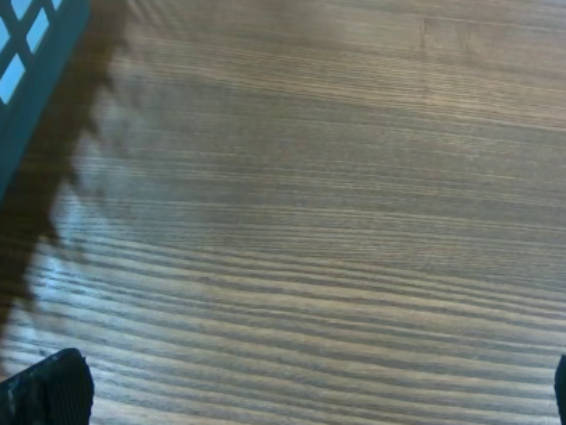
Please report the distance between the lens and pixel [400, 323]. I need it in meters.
Approximately 0.240 meters.
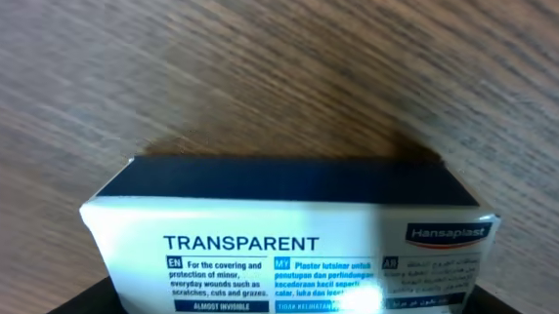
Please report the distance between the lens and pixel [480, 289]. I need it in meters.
Approximately 0.070 meters.
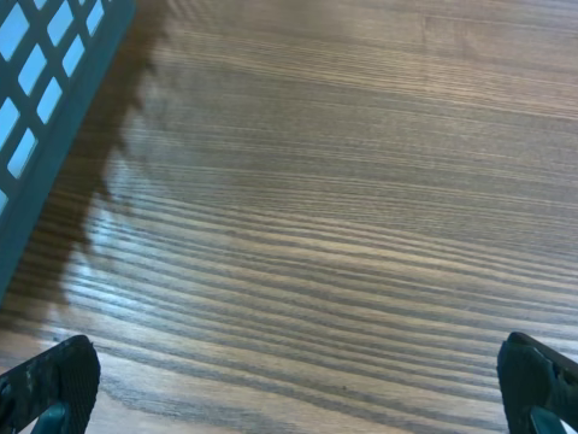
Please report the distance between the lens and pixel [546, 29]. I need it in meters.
Approximately 0.349 meters.
